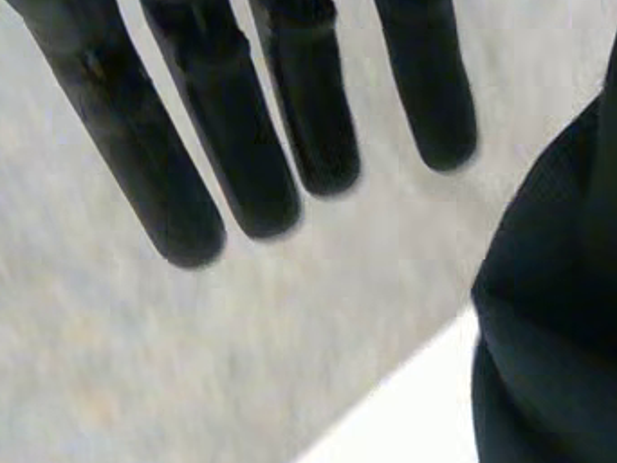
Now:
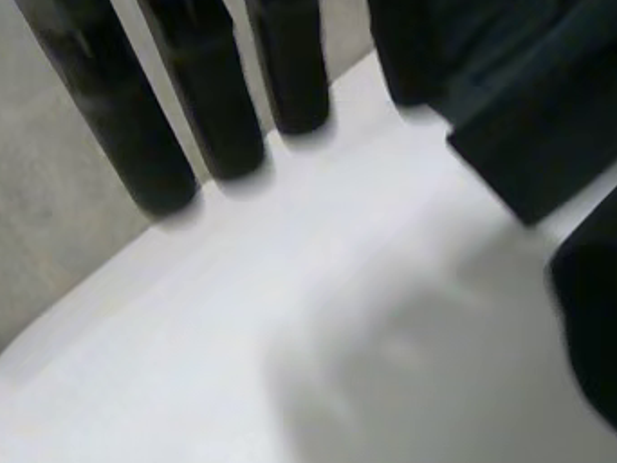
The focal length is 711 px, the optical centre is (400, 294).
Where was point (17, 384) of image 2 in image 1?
out of view
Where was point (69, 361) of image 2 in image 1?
out of view
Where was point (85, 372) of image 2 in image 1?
out of view
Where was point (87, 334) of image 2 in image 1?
out of view
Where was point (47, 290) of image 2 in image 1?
out of view
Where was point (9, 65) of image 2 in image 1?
out of view
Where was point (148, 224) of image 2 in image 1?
out of view
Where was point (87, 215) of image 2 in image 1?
out of view
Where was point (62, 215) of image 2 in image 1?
out of view
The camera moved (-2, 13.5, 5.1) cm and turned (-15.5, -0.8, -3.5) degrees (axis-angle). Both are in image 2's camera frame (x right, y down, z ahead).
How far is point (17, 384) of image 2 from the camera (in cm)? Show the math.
Same point in image 1: out of view, so can't triangulate
Depth by eye ≈ 46.9 cm
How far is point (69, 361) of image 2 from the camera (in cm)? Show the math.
Same point in image 1: out of view, so can't triangulate
Depth by eye ≈ 44.2 cm
